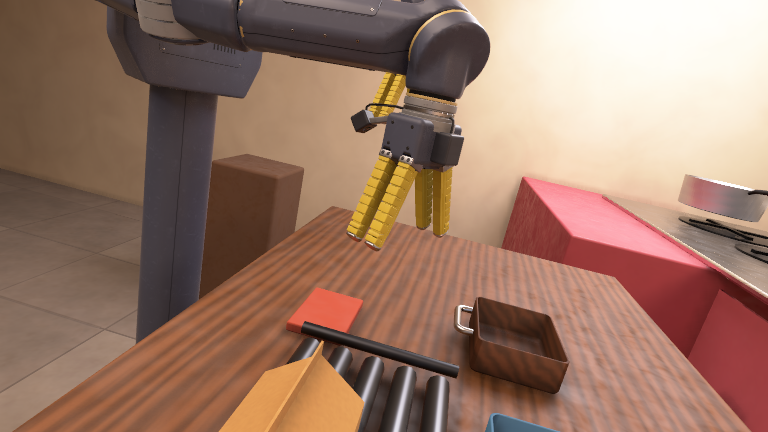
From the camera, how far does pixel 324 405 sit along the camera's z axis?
1.148 ft

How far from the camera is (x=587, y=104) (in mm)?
2472

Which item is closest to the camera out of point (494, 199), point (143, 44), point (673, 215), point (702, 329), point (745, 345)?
point (143, 44)

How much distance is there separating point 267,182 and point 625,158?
79.35 inches

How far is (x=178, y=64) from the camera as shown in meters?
0.915

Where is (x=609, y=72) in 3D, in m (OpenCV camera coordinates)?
(1.261, -0.802, 2.413)

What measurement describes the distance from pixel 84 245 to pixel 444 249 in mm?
2292

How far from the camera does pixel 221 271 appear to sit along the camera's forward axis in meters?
2.003

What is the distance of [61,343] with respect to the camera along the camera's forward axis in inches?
64.74

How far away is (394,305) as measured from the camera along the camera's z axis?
71.4cm

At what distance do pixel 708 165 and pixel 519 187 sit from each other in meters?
1.027

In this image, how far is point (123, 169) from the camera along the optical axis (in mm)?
3135

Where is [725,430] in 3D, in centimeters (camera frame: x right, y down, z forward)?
(45.0, 28.2, 56.8)

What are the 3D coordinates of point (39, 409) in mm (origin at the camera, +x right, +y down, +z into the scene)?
(-1075, 604, 1347)

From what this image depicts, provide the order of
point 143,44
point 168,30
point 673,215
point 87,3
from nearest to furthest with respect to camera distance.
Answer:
point 168,30
point 143,44
point 673,215
point 87,3

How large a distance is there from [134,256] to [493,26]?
241.2cm

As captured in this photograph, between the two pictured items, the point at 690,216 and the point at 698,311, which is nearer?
the point at 698,311

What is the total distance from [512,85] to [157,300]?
2175 mm

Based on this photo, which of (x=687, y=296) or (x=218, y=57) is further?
(x=687, y=296)

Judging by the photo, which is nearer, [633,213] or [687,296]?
[687,296]

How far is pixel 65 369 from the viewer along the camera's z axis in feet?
5.002

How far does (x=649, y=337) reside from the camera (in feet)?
2.625

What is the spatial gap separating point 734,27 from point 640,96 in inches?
21.01
